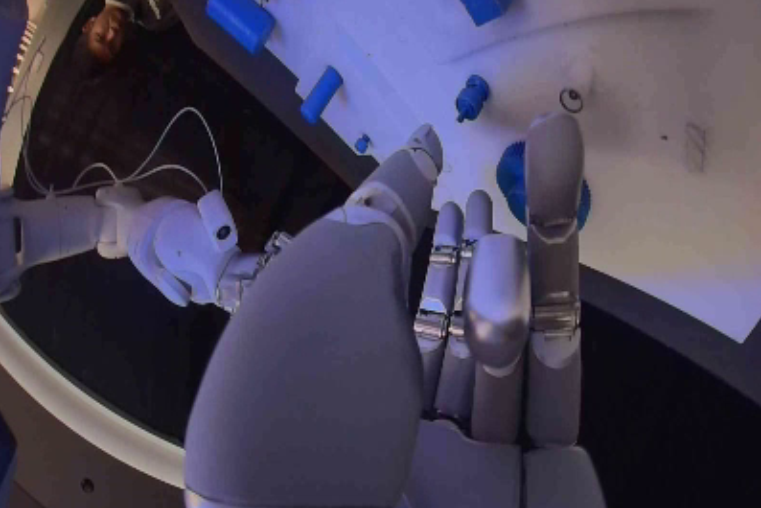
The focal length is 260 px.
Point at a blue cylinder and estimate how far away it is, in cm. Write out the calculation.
Location: (330, 81)
Opposite edges: (305, 118), (336, 71)
Size in the image = √((336 - 305)² + (118 - 71)²) = 56 px
Real size ≈ 3.8 cm
Distance = focal length × real size / size in the image = 260 × 3.8 / 56 = 17.6 cm
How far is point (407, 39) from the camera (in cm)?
12.7
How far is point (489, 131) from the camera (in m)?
0.149
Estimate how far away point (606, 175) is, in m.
0.105
